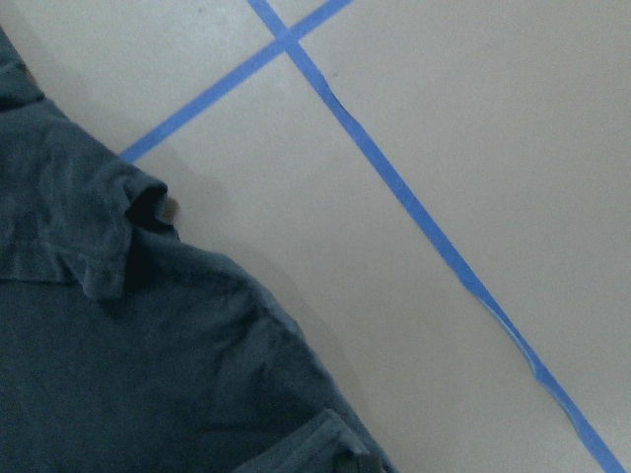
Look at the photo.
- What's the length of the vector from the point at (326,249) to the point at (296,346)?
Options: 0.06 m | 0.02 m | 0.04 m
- 0.06 m
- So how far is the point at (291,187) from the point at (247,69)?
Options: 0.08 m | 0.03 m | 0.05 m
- 0.08 m
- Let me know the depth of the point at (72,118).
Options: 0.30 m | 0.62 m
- 0.30 m
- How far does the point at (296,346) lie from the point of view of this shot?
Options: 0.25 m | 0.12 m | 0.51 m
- 0.25 m
